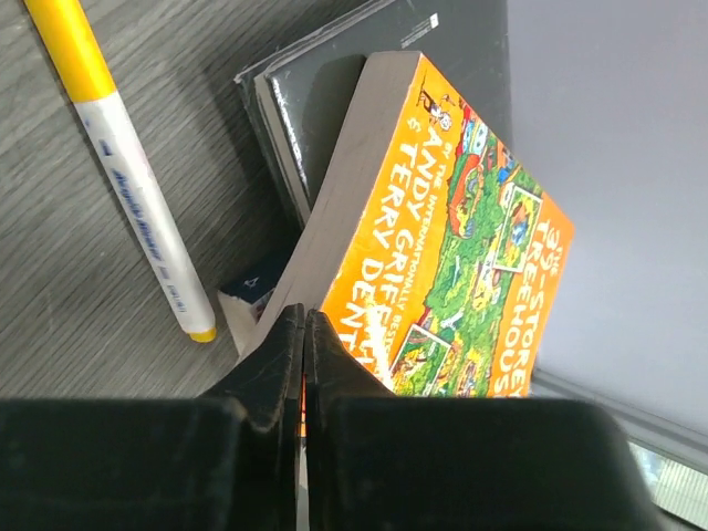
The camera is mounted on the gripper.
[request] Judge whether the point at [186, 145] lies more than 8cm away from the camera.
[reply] Yes
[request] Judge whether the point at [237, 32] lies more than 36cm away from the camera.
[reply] No
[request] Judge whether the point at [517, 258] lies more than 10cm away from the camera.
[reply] Yes
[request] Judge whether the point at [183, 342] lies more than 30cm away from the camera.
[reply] No
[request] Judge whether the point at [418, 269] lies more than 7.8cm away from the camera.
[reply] Yes
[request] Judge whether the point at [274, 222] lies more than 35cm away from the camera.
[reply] No
